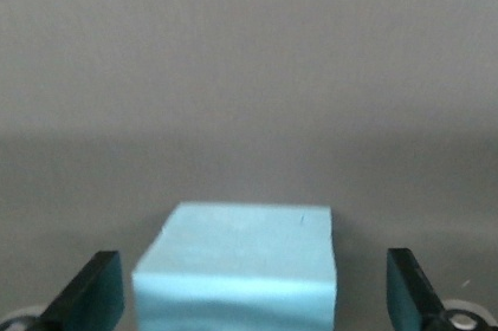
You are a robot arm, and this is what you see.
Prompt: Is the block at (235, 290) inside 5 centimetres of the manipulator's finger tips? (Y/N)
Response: Y

